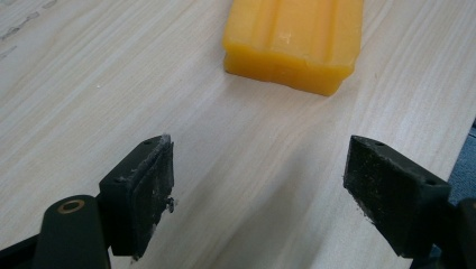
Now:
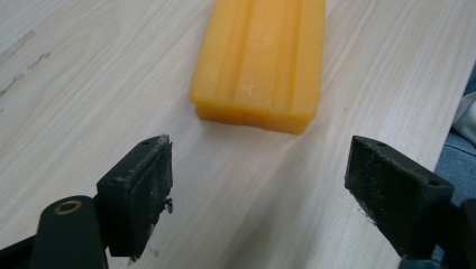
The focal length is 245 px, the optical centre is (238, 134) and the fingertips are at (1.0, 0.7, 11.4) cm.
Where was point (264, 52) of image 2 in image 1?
[302, 2]
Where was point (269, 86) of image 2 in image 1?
[308, 36]
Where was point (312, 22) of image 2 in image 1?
out of view
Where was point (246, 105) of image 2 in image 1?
[283, 53]
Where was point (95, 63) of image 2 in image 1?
[117, 8]
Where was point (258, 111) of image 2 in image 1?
[294, 61]
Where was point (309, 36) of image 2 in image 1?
out of view
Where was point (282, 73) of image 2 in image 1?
[321, 25]
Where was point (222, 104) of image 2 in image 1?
[257, 51]
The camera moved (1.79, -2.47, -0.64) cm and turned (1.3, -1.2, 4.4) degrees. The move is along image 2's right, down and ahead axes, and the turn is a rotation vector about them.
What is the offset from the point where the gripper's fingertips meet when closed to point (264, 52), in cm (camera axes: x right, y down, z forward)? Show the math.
Match in image 1: (302, 2)
Lens distortion: small
Corrected for the turn = (302, 2) rotated by (-1.3, 1.2, -4.4) degrees = (297, 4)
Shift in y = 4 - 52 = -48 px
Pixels from centre = 4 - 134 = -130 px
Depth = (focal length * move down - pixels from centre * move ahead) / shift = (245 * (-2.47) - (-130) * (-0.64)) / (-48) = (-605.15 - 83.2) / (-48) = -688.35 / (-48) = 14.3 cm
Right of the camera = (x - centre x) * depth / focal length = (264 - 238) * 14.3 / 245 = 1.5 cm
Down from the camera = (y - centre y) * depth / focal length = (52 - 134) * 14.3 / 245 = -4.8 cm
From the fingertips = (right, down, depth) - fingertips = (1.5, -4.8, 14.3) - (1.0, 0.7, 11.4) = (0.5, -5.5, 2.9) cm
Would the fingertips close on that exact spot? no
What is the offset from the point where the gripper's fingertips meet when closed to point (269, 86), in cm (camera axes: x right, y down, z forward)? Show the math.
Match in image 1: (308, 36)
Lens distortion: small
Corrected for the turn = (308, 36) rotated by (-1.3, 1.2, -4.4) degrees = (305, 37)
Shift in y = 37 - 86 = -49 px
Pixels from centre = 37 - 134 = -97 px
Depth = (focal length * move down - pixels from centre * move ahead) / shift = (245 * (-2.47) - (-97) * (-0.64)) / (-49) = (-605.15 - 62.08) / (-49) = -667.23 / (-49) = 13.6 cm
Right of the camera = (x - centre x) * depth / focal length = (269 - 238) * 13.6 / 245 = 1.7 cm
Down from the camera = (y - centre y) * depth / focal length = (86 - 134) * 13.6 / 245 = -2.7 cm
From the fingertips = (right, down, depth) - fingertips = (1.7, -2.7, 13.6) - (1.0, 0.7, 11.4) = (0.7, -3.4, 2.2) cm
Would the fingertips close on that exact spot? no
